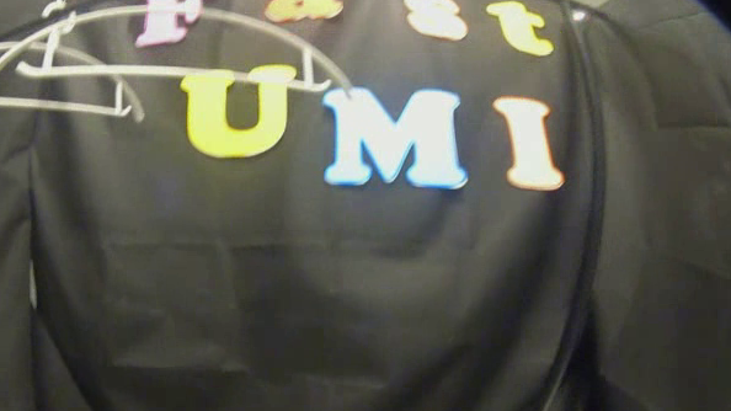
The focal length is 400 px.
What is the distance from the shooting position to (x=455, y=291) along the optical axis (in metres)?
0.984

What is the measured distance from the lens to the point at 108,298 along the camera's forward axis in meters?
0.871

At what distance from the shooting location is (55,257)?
2.803ft

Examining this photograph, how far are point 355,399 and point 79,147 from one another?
3.679 feet

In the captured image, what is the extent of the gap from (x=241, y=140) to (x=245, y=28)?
16.07 inches

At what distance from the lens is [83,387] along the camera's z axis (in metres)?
0.860

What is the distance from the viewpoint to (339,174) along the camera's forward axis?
3.234ft

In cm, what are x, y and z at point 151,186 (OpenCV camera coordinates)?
(-54.3, -8.1, 92.9)

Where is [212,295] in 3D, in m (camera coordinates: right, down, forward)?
(-0.387, 0.255, 0.920)

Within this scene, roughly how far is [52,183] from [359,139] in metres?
0.863

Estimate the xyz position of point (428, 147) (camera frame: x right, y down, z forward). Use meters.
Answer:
(0.168, -0.175, 1.011)

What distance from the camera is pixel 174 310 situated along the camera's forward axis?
2.952 feet

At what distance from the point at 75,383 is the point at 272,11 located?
4.794ft

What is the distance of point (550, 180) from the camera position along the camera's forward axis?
3.339 feet

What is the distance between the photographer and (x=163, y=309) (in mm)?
895

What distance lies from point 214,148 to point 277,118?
18.4 cm

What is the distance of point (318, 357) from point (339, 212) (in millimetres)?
425

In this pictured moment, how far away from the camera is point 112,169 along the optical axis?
0.918m
